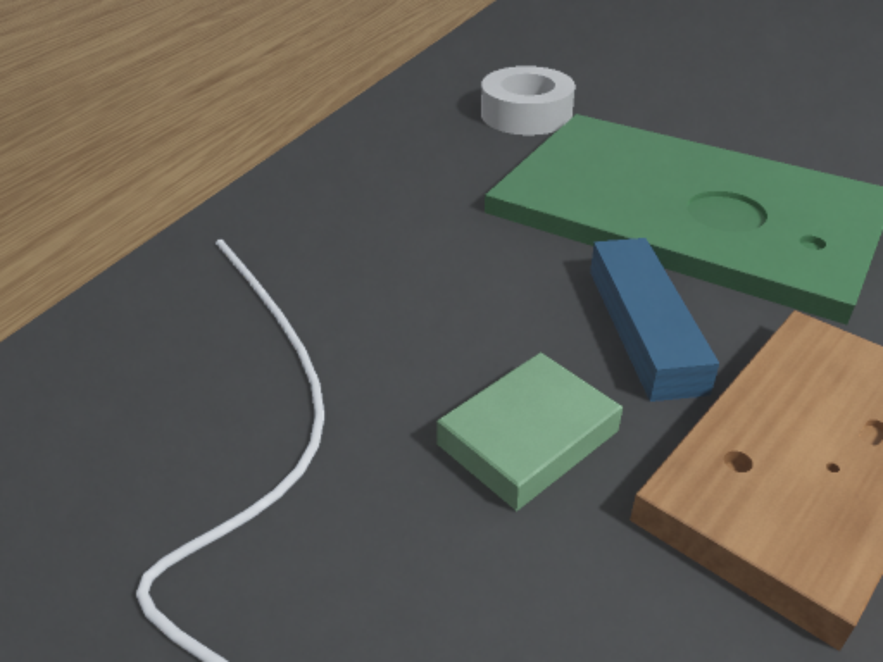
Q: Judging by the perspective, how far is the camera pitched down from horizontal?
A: About 40°.
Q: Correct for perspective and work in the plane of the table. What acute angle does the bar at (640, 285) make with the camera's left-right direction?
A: About 83°.
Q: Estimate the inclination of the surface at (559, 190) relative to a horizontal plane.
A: About 0°.
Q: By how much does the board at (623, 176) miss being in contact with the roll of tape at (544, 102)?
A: About 0.3 in.
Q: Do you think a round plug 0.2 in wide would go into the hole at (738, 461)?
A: Yes.
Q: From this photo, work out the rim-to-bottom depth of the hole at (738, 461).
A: About 0.2 in.
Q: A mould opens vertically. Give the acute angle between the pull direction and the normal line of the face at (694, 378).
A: About 90°.
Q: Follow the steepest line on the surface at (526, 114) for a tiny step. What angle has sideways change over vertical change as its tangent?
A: About 0°.
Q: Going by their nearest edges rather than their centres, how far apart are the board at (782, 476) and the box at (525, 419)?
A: About 0.9 in.
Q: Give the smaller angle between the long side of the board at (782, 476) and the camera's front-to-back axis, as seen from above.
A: About 42°.
